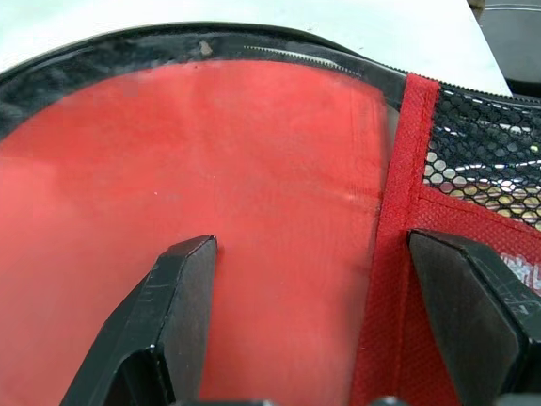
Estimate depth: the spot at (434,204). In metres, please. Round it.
0.11 metres.
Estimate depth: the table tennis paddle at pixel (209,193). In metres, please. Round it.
0.12 metres.
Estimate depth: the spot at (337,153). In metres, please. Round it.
0.12 metres.
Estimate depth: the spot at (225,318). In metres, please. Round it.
0.10 metres.
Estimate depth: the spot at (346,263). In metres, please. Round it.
0.10 metres.
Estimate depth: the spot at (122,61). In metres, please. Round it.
0.15 metres.
